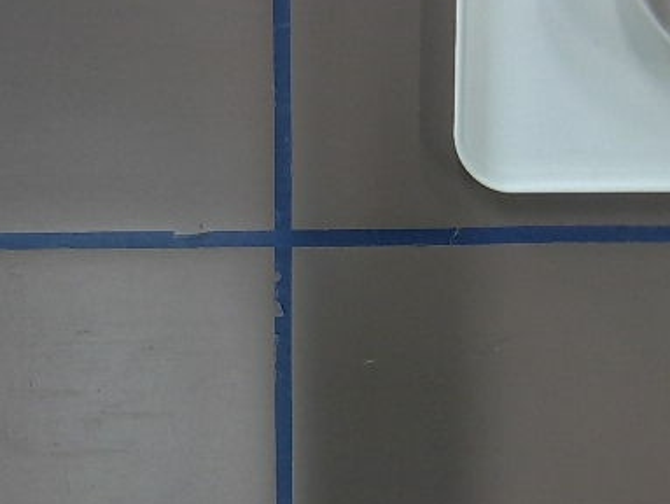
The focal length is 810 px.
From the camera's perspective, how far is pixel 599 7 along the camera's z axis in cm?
47.7

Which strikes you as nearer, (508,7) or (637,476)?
(508,7)

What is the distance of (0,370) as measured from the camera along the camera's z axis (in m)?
0.470

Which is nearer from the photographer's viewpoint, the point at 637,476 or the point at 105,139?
the point at 105,139

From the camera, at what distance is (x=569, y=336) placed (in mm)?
493

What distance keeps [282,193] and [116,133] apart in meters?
0.103

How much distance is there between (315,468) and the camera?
0.490 m

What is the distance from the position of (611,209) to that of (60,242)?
322 mm

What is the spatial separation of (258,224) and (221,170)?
0.125ft

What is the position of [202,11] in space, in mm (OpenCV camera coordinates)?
(-76, -137, 460)

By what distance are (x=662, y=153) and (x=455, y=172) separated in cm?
11.7

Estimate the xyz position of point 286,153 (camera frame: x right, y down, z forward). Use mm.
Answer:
(-29, -57, 471)

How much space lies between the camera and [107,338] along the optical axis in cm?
47.3

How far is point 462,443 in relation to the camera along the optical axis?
49.5 centimetres

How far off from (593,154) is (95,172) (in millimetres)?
288

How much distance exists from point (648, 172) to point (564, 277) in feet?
0.248

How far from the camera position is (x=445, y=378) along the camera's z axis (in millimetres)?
490

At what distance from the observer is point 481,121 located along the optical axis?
0.476 meters

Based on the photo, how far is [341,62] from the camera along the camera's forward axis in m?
0.469

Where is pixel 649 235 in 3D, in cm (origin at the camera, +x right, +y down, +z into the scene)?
(18.2, -1.0, 49.2)
